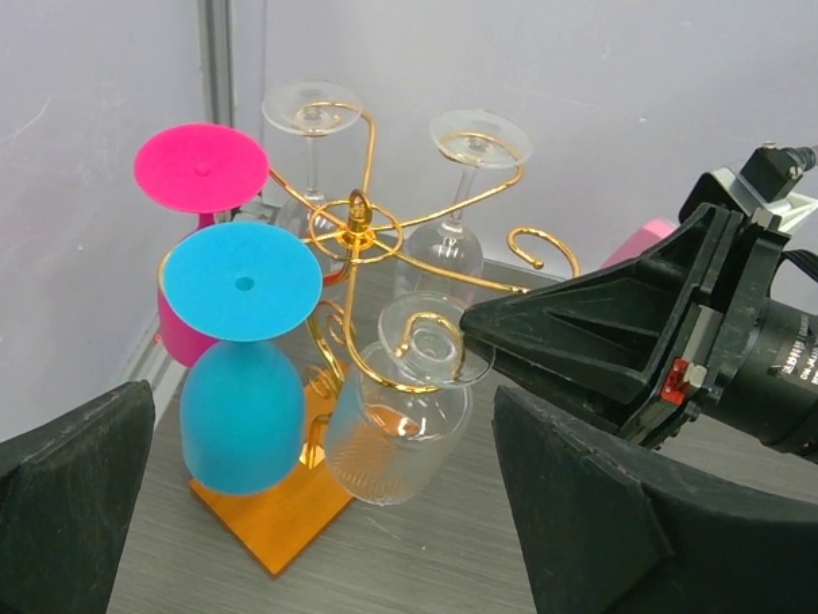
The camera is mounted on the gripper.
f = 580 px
> Along the direction of approach, how far does the blue goblet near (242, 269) lie ahead of the tips?
0.12 m
> Is the blue goblet left or right of the robot hand?
left
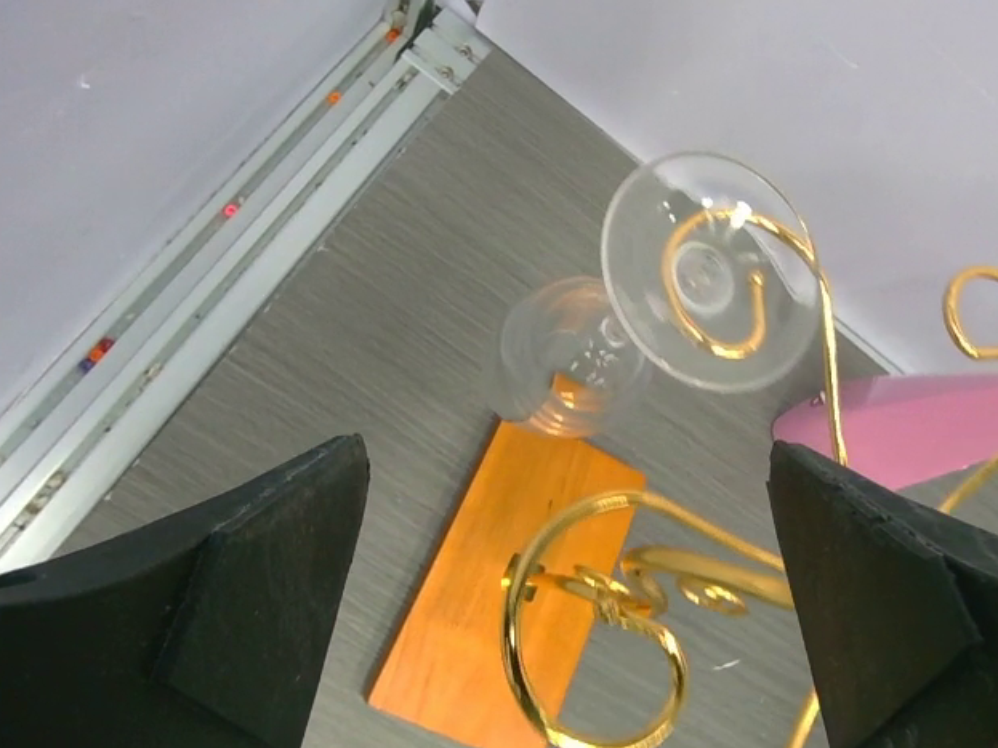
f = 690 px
> Along the direction of approach, how far does the pink block lie ahead of the tips?
0.21 m
> Is the pink block left or right of the robot hand?
right
